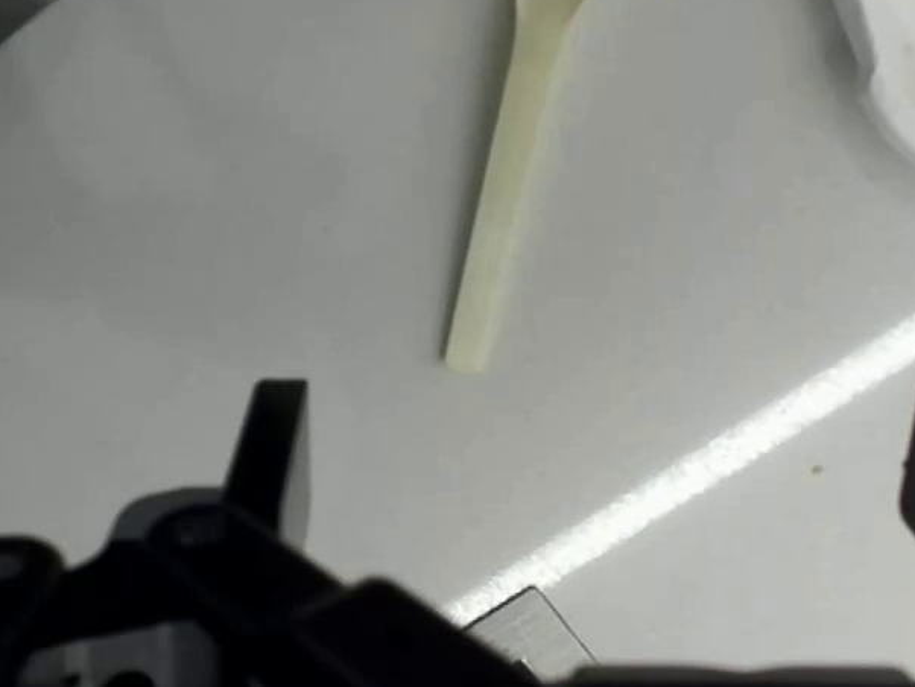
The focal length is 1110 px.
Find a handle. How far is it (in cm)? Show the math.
Pixel: (540, 35)
Edge pixels: (464, 371), (543, 21)
Size in the image = √((543 - 464)² + (371 - 21)²) = 359 px
Actual size ≈ 9.0 cm
Depth = focal length × actual size / size in the image = 1110 × 9.0 / 359 = 27.8 cm
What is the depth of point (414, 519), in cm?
30.7
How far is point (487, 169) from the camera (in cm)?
27.5
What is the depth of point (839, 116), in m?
0.271
